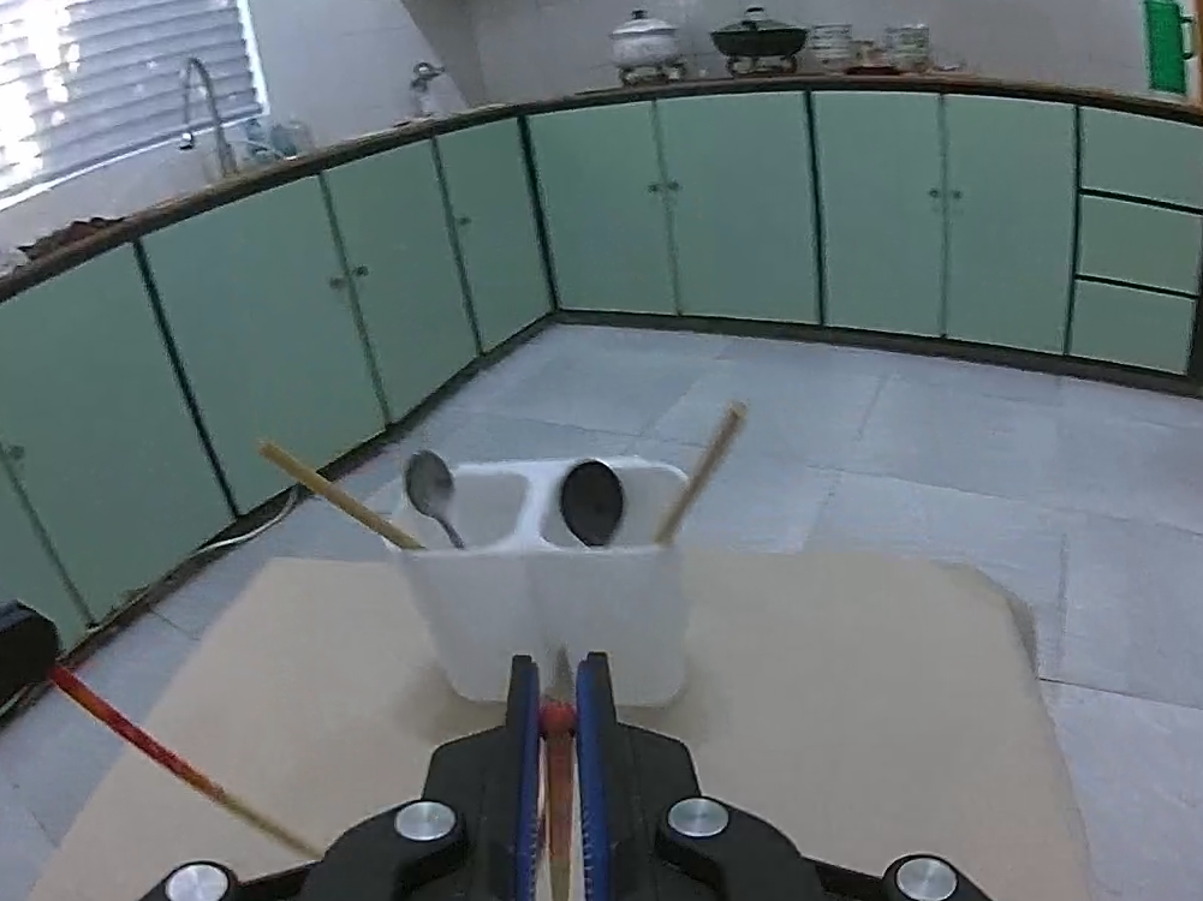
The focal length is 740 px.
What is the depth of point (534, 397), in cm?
203.6
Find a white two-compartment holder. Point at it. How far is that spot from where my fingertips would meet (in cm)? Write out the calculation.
Where the fingertips would meet: at (561, 689), depth ≈ 12.9 cm
White two-compartment holder: at (525, 588), depth ≈ 36.0 cm
Ahead = object depth − fingertip depth = 36.0 − 12.9 = 23.1 cm
Right of the fingertips ≈ -1.6 cm
Down from the fingertips ≈ 1.4 cm
Straight-line distance = √(ahead² + right² + down²) = √(23.1² + (-1.6)² + 1.4²) = 23.2 cm
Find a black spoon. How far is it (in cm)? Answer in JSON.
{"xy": [591, 489], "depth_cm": 37.9}
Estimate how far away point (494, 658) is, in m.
0.395
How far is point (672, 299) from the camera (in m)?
2.261
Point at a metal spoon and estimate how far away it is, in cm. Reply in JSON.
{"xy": [424, 478], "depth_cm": 39.4}
